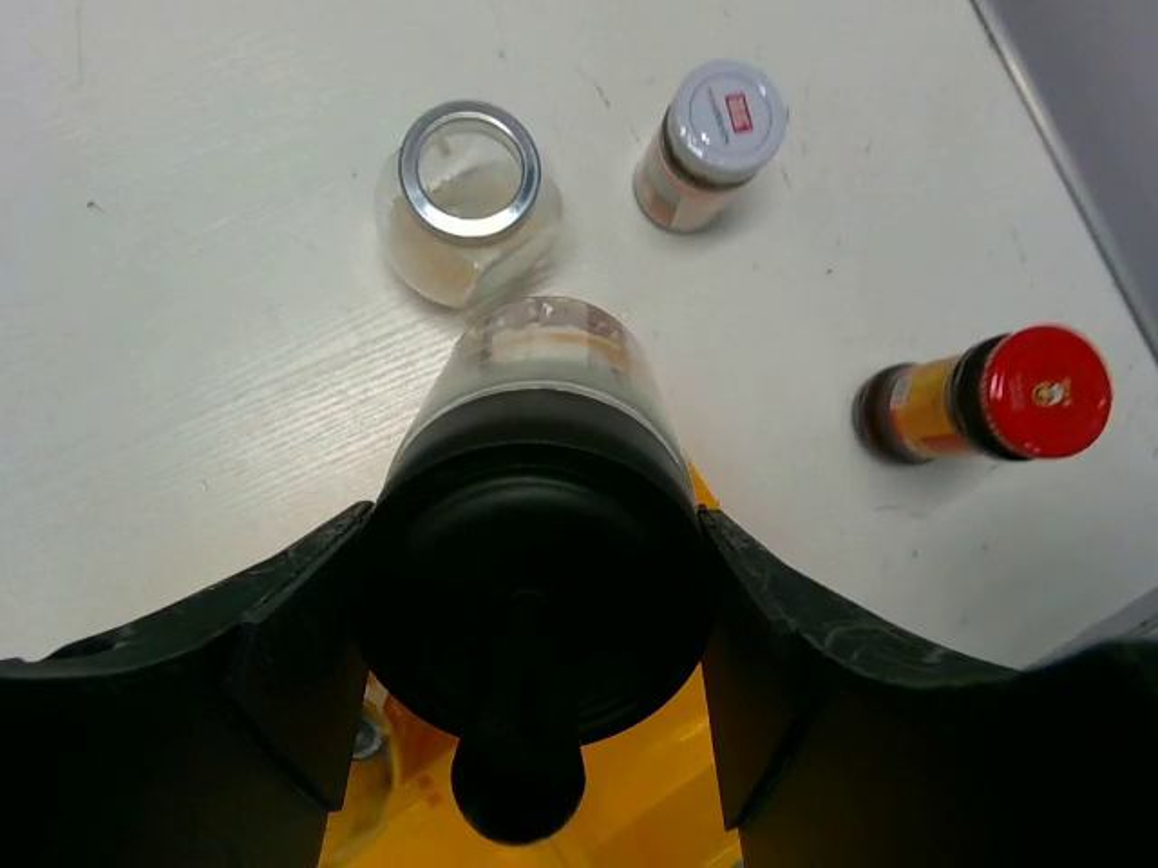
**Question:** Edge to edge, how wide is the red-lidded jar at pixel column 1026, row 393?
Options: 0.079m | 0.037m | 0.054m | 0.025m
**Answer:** 0.054m

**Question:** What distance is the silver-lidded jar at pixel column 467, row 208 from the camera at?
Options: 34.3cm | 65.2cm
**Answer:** 34.3cm

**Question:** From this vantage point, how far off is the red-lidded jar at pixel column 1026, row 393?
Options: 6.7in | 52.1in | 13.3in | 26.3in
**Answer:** 13.3in

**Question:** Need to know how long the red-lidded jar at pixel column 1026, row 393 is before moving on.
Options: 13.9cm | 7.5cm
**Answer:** 13.9cm

